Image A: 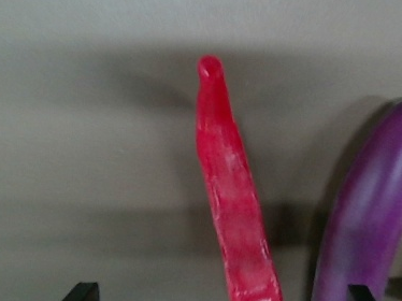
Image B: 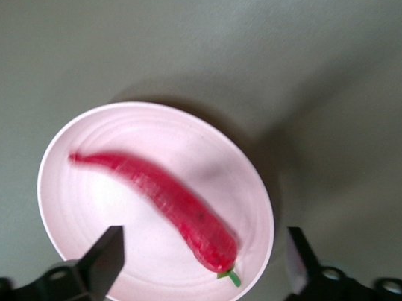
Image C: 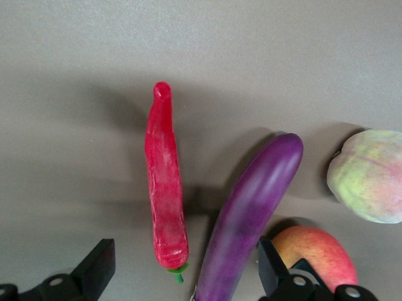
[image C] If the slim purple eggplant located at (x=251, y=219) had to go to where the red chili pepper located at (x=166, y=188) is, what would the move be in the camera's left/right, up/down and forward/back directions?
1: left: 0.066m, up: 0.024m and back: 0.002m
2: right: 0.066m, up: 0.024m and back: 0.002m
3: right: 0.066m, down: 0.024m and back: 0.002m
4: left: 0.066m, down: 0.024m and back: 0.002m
1
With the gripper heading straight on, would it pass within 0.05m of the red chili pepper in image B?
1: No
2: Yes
2
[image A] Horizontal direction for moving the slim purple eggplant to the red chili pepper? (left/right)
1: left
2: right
1
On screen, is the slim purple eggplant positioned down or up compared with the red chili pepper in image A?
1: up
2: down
1
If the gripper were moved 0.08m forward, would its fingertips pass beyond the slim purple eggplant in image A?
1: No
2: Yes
2
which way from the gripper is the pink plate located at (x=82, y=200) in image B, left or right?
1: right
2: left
2
